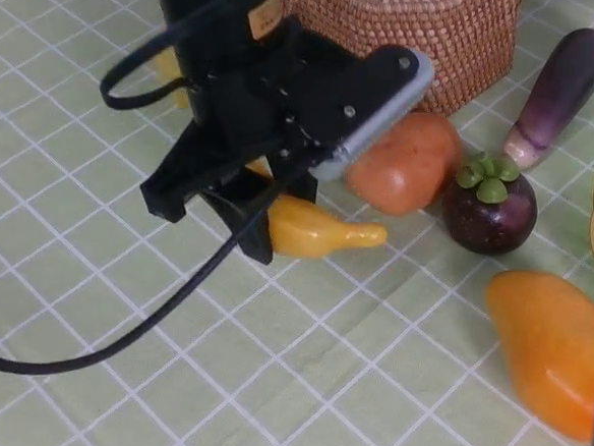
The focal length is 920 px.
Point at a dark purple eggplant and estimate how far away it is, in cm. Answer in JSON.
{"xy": [575, 66], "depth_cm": 71.3}
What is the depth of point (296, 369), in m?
0.587
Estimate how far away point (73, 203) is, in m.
0.695
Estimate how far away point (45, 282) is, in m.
0.645
